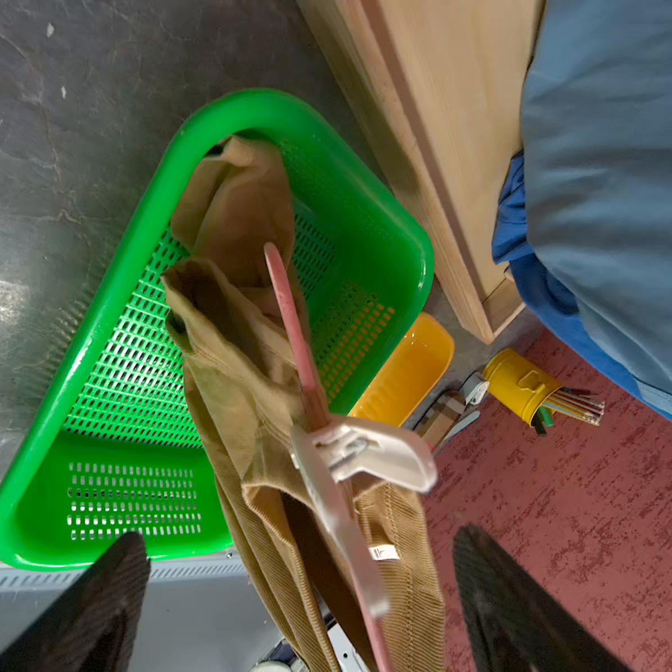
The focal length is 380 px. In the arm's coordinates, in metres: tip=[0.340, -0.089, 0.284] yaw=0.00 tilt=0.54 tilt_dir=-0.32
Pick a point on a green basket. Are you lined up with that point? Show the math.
Green basket: at (110, 472)
Where the gripper would land: (149, 260)
Offset right in the picture ≈ -0.076 m
Offset up in the picture ≈ -0.227 m
Picture right, in the arm's axes = (cos(yaw), sin(yaw)) = (cos(0.00), sin(0.00)) = (1.000, 0.000)
Picture up, in the arm's axes = (-sin(yaw), cos(yaw)) = (0.000, 1.000)
Move = offset right × picture right + offset up × picture up = -0.076 × (1.000, 0.000) + (-0.227) × (0.000, 1.000) = (-0.076, -0.227) m
New position = tip + move = (0.340, -0.089) + (-0.076, -0.227) = (0.264, -0.316) m
Length of the move = √((-0.076)² + (-0.227)²) = 0.239 m
Lined up (within 0.02 m)? 0.239 ≥ 0.02, so no
